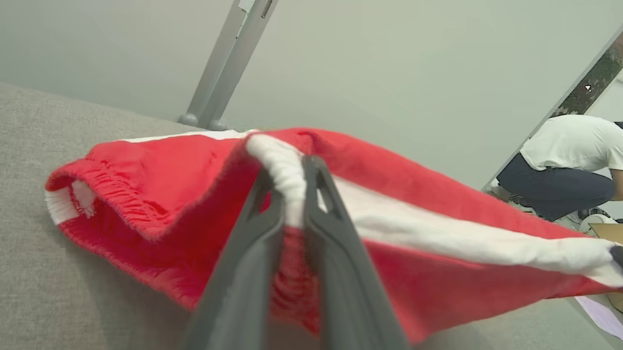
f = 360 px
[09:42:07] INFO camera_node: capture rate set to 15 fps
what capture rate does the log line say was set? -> the log says it was set to 15 fps.
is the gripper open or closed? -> it looks closed, with its fingers pinched together.
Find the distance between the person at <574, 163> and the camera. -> About 225.5 centimeters from the camera.
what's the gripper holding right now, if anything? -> it's pinching a piece of red and white fabric.
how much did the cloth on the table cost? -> i can't tell its price from a photo.
